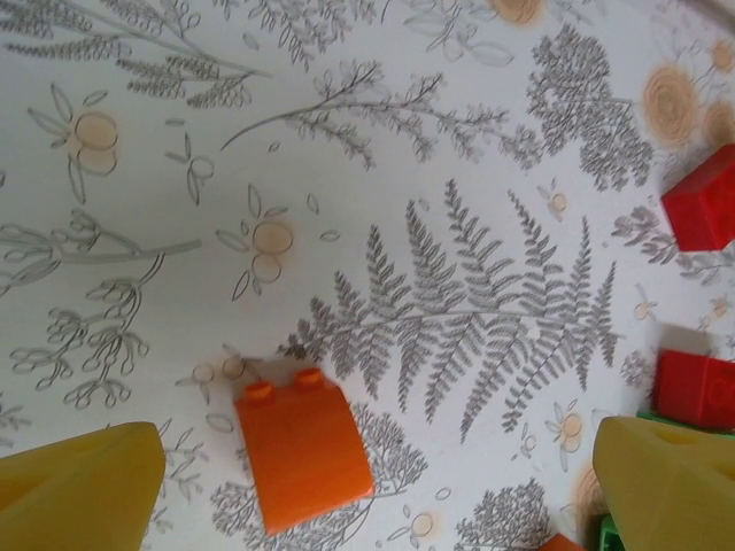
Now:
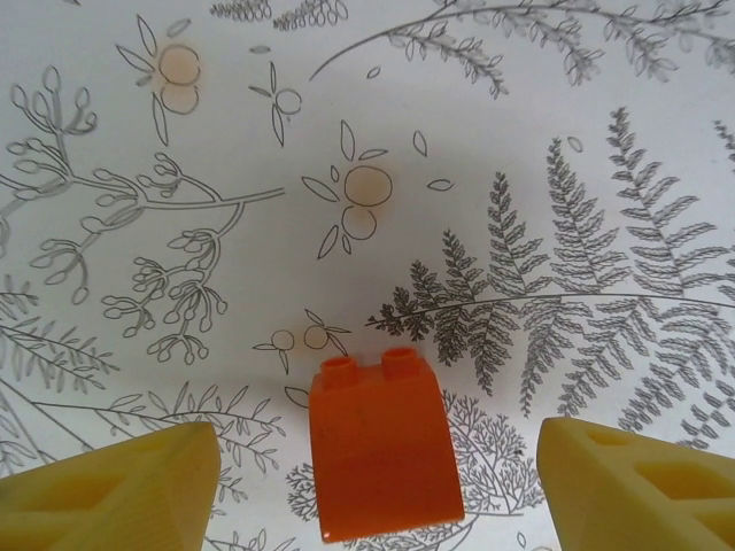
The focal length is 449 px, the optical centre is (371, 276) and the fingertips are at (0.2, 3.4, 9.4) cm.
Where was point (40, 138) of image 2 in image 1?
out of view
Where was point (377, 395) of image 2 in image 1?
[296, 408]
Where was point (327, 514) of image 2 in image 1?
[268, 508]
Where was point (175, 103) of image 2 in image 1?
[92, 165]
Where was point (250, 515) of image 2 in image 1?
[176, 542]
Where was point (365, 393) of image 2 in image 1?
[287, 407]
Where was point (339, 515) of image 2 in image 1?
[278, 507]
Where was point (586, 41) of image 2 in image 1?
[426, 132]
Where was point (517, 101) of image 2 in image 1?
[382, 173]
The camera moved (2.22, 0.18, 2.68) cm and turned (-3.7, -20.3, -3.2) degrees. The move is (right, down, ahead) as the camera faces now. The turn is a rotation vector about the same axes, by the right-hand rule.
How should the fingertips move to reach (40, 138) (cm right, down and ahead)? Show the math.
Same point in image 1: out of view, so can't triangulate
Estimated depth ≈ 11.5 cm
Right of the camera = (x − centre x) × depth / focal length = (40 − 371) × 11.5 / 449 = -8.5 cm
Down from the camera = (y − centre y) × depth / focal length = (138 − 276) × 11.5 / 449 = -3.5 cm
From the fingertips = (right, down, depth) − fingertips = (-8.5, -3.5, 11.5) − (0.2, 3.4, 9.4) = (-8.7, -6.9, 2.1) cm
If I closed now, would that point be between the fingertips? no
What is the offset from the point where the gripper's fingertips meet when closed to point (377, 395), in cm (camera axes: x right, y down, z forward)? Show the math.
Same point in image 1: (296, 408)
Lens distortion: small
Corrected for the turn = (296, 408) rotated by (3.7, 20.3, 3.2) degrees = (450, 377)
Disparity in x = 450 − 377 = 73 px
Pixels from centre = 450 − 371 = 79 px
Depth = (focal length × move right − pixels from centre × move ahead) / disparity = (449 × 2.22 − 79 × 2.68) / 73 = (996.78 − 211.72) / 73 = 785.06 / 73 = 10.8 cm
Right of the camera = (x − centre x) × depth / focal length = (377 − 371) × 10.8 / 449 = 0.1 cm
Down from the camera = (y − centre y) × depth / focal length = (395 − 276) × 10.8 / 449 = 2.9 cm
From the fingertips = (right, down, depth) − fingertips = (0.1, 2.9, 10.8) − (0.2, 3.4, 9.4) = (-0.1, -0.5, 1.4) cm
If I closed now, would that point be between the fingertips? no
